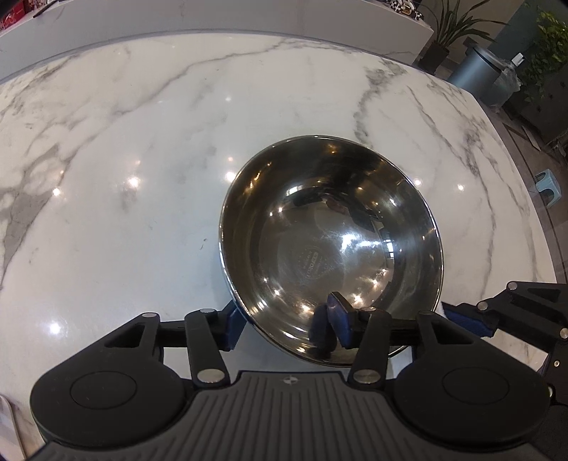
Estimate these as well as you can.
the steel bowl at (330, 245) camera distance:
6.8 inches.
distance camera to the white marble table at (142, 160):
7.6 inches.
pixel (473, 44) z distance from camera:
40.7 inches.
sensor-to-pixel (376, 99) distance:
12.0 inches.
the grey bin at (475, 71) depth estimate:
42.7 inches.
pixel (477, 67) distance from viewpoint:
41.8 inches.
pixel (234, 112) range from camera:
9.3 inches.
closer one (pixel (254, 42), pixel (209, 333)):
Pixel (209, 333).
